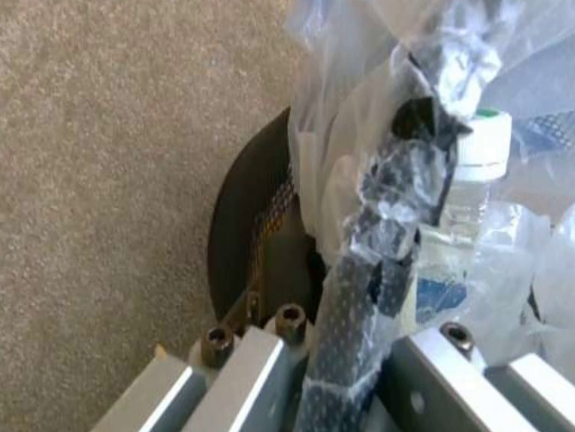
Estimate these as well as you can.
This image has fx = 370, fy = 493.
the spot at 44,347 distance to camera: 10.7 in.
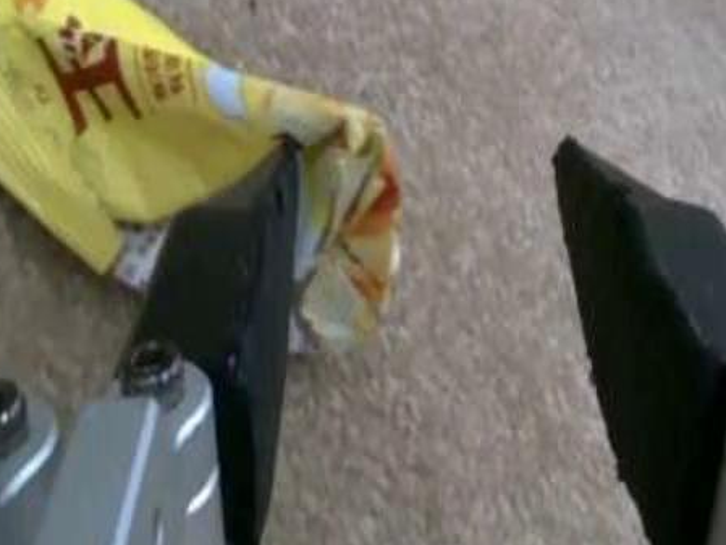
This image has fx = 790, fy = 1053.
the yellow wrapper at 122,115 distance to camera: 6.0 in.
